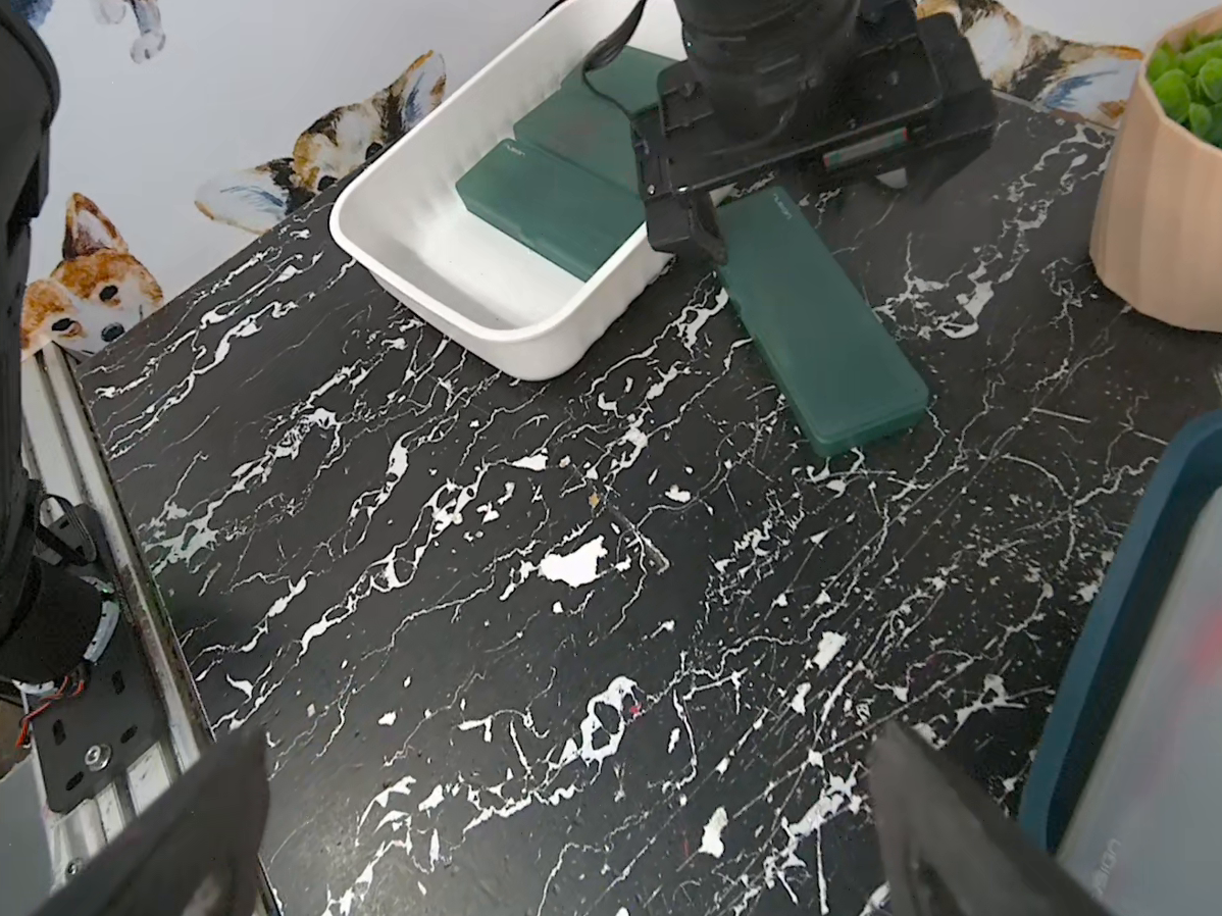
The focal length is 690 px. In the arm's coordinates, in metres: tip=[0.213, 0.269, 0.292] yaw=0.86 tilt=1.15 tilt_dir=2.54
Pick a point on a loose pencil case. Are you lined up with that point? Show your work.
Loose pencil case: at (827, 325)
Spot straight below the gripper: (713, 898)
Error right in the picture ≈ 0.106 m
Error up in the picture ≈ 0.274 m
Picture right, in the arm's axes = (cos(yaw), sin(yaw)) = (cos(0.86), sin(0.86)) = (0.652, 0.758)
Picture up, in the arm's axes = (-sin(yaw), cos(yaw)) = (-0.758, 0.652)
Move = error right × picture right + error up × picture up = 0.106 × (0.652, 0.758) + 0.274 × (-0.758, 0.652) = (-0.139, 0.259) m
New position = tip + move = (0.213, 0.269) + (-0.139, 0.259) = (0.074, 0.528) m
Distance to move = √((-0.139)² + 0.259²) = 0.294 m
Lined up (within 0.02 m)? 0.294 ≥ 0.02, so no
